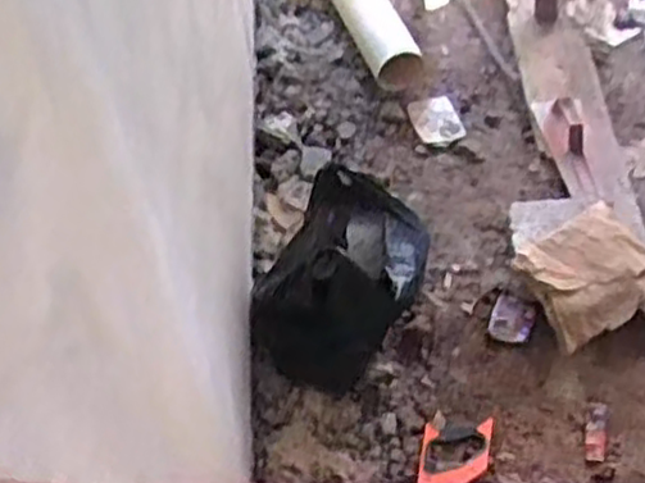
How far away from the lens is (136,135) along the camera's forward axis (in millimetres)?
974

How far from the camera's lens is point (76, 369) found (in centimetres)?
66.9

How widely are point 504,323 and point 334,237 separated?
368 mm

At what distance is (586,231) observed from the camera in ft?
5.58

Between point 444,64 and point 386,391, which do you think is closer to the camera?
point 386,391

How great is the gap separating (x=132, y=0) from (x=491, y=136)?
106.6cm

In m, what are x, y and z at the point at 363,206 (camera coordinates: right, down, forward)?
(0.069, -0.057, 1.541)

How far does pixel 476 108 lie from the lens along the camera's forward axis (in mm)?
2001

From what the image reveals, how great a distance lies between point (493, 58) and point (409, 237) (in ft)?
1.95

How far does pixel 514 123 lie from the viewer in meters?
1.95

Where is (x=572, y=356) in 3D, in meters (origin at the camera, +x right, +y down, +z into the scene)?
(0.443, 0.204, 1.599)

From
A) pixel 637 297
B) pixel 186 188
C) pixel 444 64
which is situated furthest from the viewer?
pixel 444 64

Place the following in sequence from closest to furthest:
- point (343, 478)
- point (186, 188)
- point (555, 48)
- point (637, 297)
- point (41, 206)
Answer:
point (41, 206)
point (186, 188)
point (343, 478)
point (637, 297)
point (555, 48)

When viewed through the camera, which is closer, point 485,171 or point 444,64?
point 485,171

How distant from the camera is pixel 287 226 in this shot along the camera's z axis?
6.109 ft

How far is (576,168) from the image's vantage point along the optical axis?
1.84 m

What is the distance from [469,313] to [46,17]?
1.10 meters

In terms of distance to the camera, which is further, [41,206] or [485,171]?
[485,171]

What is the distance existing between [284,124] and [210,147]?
65.3 cm

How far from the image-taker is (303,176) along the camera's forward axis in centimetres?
190.8

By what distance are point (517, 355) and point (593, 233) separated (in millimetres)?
285

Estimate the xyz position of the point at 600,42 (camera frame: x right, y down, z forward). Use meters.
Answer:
(0.580, -0.412, 1.923)

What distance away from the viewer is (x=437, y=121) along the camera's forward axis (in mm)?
2017
